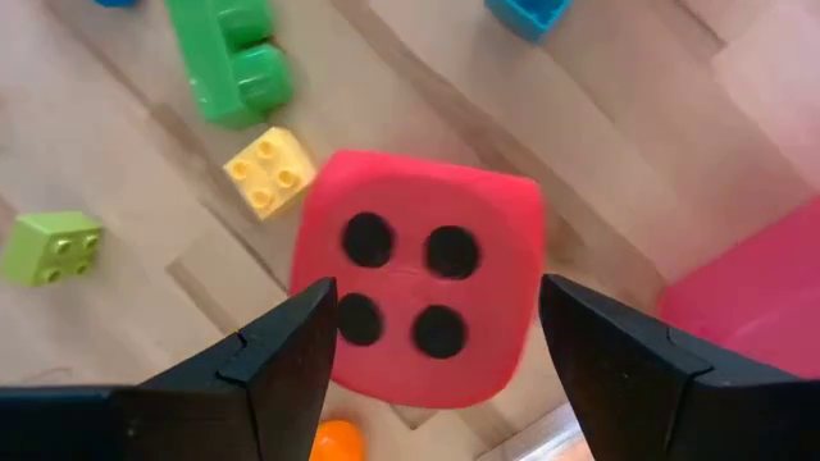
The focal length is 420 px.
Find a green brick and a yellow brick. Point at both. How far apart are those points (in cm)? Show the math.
Green brick: at (237, 64), depth ≈ 18.5 cm
Yellow brick: at (268, 169), depth ≈ 19.6 cm
Difference across the image ≈ 4.6 cm
Depth difference = 19.6 - 18.5 = 1.1 cm
Total distance = sqrt(difference across the image^2 + depth difference^2) = sqrt(4.6^2 + 1.1^2) = 4.7 cm
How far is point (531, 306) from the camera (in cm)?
12.8
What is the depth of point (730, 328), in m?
0.136
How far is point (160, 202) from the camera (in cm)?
22.6
